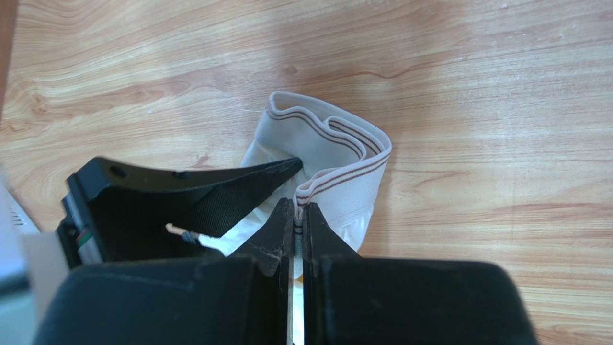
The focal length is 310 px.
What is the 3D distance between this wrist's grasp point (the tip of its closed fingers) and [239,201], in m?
0.057

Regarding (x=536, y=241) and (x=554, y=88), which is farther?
(x=536, y=241)

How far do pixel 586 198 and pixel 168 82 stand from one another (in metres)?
0.272

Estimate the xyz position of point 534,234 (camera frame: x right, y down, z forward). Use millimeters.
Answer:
(135, 37, 178)

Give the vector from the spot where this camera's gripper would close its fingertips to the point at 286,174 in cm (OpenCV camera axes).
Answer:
(-1.0, -1.5, 5.5)

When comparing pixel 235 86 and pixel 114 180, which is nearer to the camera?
pixel 114 180

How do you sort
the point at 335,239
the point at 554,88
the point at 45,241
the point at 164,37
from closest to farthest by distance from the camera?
the point at 335,239 → the point at 45,241 → the point at 554,88 → the point at 164,37

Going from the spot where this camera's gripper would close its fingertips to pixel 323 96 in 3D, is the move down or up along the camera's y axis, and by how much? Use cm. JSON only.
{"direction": "up", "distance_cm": 6.3}

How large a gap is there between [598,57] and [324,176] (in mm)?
131

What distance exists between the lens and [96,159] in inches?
5.38

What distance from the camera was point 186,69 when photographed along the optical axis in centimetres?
22.0

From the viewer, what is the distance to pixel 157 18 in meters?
0.211

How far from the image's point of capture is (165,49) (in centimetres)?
21.9

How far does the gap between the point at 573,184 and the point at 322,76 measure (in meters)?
0.146

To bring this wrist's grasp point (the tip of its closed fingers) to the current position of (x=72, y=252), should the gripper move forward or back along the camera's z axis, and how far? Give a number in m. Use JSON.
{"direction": "back", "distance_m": 0.029}

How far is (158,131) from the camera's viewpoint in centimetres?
25.7

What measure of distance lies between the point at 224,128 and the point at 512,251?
0.208 m

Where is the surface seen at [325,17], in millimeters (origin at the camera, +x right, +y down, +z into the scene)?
(13, -85, 170)

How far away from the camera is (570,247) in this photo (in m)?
0.173

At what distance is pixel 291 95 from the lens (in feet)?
0.625

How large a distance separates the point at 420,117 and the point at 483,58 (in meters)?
0.041

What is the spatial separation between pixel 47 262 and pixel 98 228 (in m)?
0.019

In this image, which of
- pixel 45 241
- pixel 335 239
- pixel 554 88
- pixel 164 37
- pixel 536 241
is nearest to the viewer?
pixel 335 239

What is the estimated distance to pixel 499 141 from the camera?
164mm

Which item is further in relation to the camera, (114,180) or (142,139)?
(142,139)

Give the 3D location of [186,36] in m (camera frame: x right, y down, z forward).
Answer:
(-0.079, -0.092, 0.209)

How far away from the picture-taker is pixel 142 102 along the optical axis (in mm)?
250
